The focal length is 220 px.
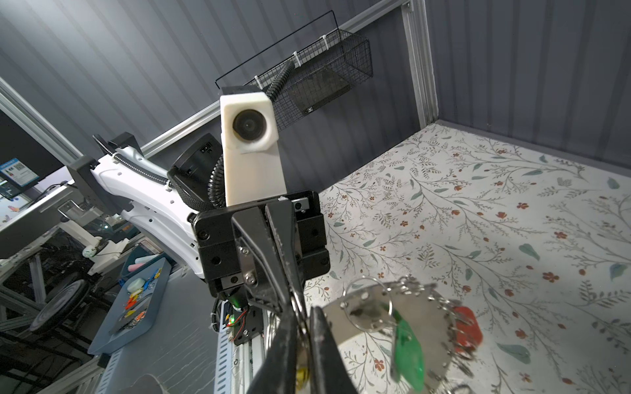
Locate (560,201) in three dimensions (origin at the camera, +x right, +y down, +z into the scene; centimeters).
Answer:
(46.8, 1.5, 40.2)

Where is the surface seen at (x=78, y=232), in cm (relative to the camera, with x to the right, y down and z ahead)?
(-104.8, 17.5, 102.4)

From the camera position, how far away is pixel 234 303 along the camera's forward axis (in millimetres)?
531

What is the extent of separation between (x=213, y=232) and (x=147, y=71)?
0.61 metres

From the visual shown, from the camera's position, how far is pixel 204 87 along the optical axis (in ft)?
2.00

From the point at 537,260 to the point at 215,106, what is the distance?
75.5cm

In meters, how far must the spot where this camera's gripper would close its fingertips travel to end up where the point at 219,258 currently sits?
0.10

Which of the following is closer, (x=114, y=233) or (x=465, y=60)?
(x=465, y=60)

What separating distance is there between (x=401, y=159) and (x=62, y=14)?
0.91m

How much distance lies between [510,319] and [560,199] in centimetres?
24.9

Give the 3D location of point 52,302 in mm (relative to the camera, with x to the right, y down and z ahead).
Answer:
(-1668, 687, 1461)

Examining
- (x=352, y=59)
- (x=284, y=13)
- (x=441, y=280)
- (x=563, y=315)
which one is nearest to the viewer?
(x=563, y=315)

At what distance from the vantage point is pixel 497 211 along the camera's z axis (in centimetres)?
44.1

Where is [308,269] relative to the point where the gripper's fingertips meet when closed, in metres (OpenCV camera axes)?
(0.005, 0.010, 0.091)

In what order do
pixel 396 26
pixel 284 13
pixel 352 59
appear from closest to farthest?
pixel 284 13 < pixel 352 59 < pixel 396 26

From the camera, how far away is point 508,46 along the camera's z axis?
1.612 feet

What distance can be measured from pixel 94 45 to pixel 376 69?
2.484 ft

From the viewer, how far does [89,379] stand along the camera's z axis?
0.60 m

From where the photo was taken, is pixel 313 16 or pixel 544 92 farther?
pixel 313 16

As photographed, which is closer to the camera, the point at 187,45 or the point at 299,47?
the point at 187,45

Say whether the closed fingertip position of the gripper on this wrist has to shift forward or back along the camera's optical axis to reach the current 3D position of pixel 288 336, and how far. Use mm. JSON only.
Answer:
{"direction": "back", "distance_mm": 20}

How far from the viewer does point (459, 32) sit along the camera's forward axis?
57.9cm

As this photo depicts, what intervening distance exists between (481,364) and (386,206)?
0.34m

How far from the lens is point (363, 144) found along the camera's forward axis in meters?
0.82

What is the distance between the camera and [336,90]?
21.98 inches

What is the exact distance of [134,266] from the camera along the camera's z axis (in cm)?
87.9

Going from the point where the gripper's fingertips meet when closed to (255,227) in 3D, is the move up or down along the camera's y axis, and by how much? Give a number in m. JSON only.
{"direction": "up", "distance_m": 0.029}
